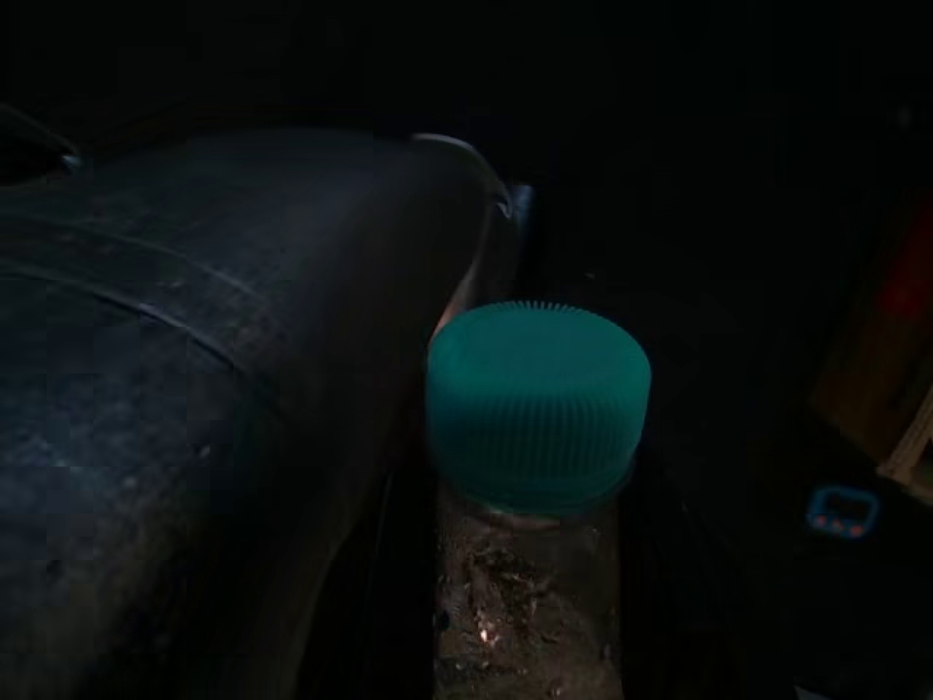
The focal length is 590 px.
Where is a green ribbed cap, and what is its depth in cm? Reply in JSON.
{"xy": [535, 400], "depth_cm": 6.8}
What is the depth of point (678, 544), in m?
0.07
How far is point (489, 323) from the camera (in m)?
0.08
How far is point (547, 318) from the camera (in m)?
0.08
